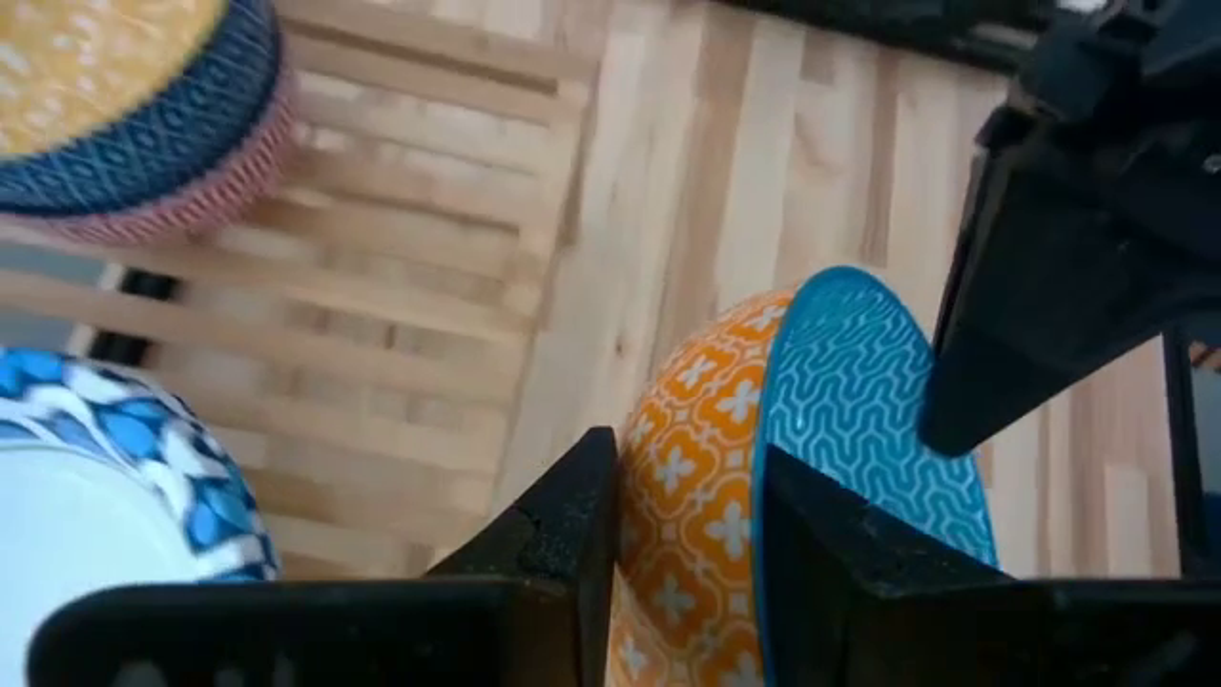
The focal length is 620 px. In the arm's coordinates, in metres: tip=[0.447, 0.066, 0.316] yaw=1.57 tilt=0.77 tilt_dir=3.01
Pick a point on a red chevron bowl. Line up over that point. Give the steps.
Red chevron bowl: pixel (205, 207)
Spot straight below the gripper: (672, 458)
Error right in the picture ~ -0.143 m
Error up in the picture ~ 0.104 m
Picture right, in the arm's axes = (cos(yaw), sin(yaw)) = (cos(1.57), sin(1.57)) = (0.001, 1.000)
Picture up, in the arm's axes = (-sin(yaw), cos(yaw)) = (-1.000, 0.001)
Move = error right * picture right + error up * picture up = -0.143 * (0.001, 1.000) + 0.104 * (-1.000, 0.001) = (-0.104, -0.143) m
Goal = tip + move = (0.447, 0.066) + (-0.104, -0.143) = (0.343, -0.077) m
Distance to move = sqrt((-0.104)**2 + (-0.143)**2) = 0.177 m
Already lined up (within 0.02 m)? 0.177 >= 0.02, so no
